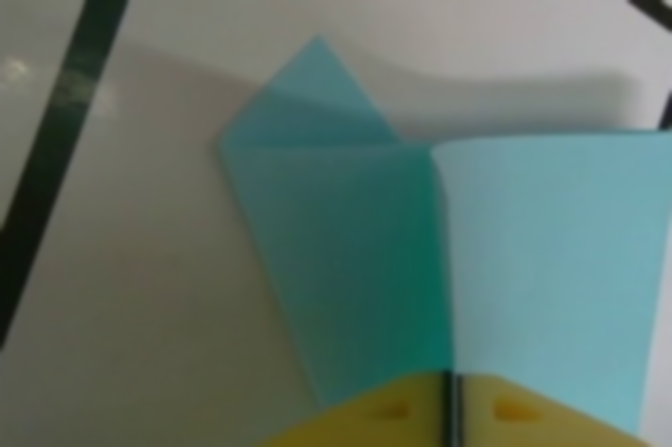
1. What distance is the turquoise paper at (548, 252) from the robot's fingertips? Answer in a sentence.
I estimate 3.3 cm.
